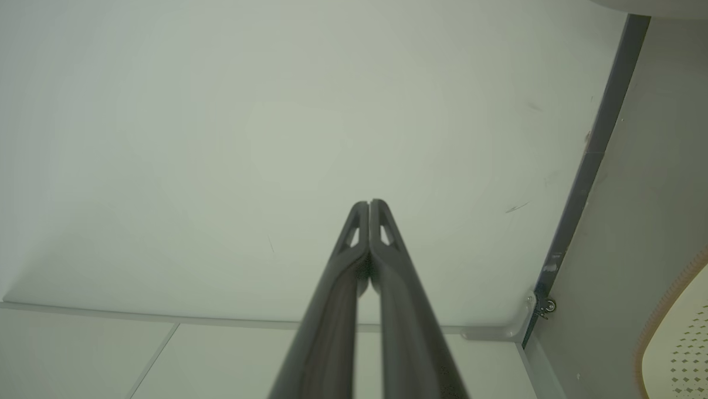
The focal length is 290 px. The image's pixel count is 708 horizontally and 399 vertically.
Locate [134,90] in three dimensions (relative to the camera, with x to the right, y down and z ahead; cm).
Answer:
(-52.0, -25.7, 70.0)

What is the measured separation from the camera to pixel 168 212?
0.868m

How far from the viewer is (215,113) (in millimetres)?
724

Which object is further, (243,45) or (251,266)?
(251,266)

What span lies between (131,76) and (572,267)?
125.8 centimetres

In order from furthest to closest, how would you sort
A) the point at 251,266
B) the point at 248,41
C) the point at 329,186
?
the point at 251,266 → the point at 329,186 → the point at 248,41

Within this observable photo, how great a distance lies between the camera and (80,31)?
639 mm

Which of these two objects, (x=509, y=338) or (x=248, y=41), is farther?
(x=509, y=338)

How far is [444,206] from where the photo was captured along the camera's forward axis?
32.54 inches

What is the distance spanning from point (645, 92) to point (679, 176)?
20.0 centimetres

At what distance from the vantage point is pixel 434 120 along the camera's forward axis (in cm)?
71.1

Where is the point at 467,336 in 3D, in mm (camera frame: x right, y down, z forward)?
(421, 508, 1032)

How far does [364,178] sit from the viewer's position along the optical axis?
2.619 feet

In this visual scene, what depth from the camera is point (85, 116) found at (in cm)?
73.1

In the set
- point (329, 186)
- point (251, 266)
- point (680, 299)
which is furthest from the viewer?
point (251, 266)

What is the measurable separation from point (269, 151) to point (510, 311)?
0.980 metres

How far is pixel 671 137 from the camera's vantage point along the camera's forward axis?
0.544 meters

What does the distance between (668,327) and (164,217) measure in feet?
3.806

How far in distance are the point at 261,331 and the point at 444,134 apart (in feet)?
2.996

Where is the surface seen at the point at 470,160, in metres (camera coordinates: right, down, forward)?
(0.300, -0.098, 0.754)

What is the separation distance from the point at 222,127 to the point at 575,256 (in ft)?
3.379

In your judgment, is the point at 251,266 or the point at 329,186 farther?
the point at 251,266

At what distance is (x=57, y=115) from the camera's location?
0.731 metres
